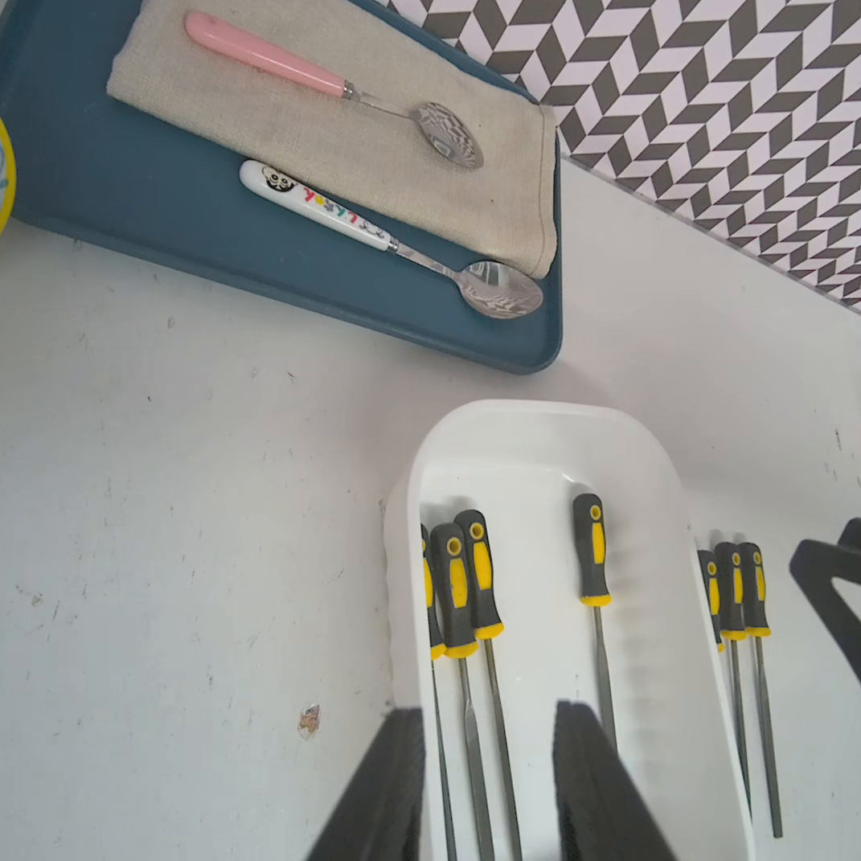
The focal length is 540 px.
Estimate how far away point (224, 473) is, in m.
0.263
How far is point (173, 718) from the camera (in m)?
0.226
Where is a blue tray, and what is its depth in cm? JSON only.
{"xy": [120, 179], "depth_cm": 27.9}
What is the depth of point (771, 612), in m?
0.426
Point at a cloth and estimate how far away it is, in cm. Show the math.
Position in the image: (356, 152)
Edge pixels: (143, 1), (552, 189)
Size in pixels = √((552 - 143)² + (189 - 1)²) = 450 px
True size ≈ 28.2 cm
Distance = focal length · true size / size in pixels = 540 · 28.2 / 450 = 33.8 cm
